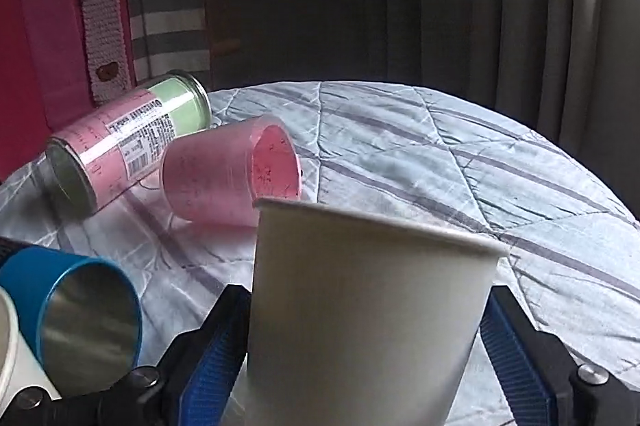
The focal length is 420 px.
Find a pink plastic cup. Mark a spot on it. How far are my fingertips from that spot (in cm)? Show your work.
Where the fingertips would meet: at (368, 304), depth ≈ 12.9 cm
Pink plastic cup: at (214, 173), depth ≈ 21.5 cm
Forward = object depth - fingertip depth = 21.5 - 12.9 = 8.6 cm
Right of the fingertips ≈ -8.1 cm
Down from the fingertips ≈ -4.4 cm
Total distance = √(forward² + right² + down²) = √(8.6² + (-8.1)² + (-4.4)²) = 12.6 cm
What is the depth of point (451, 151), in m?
0.309
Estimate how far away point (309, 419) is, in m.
0.082
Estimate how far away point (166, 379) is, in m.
0.071
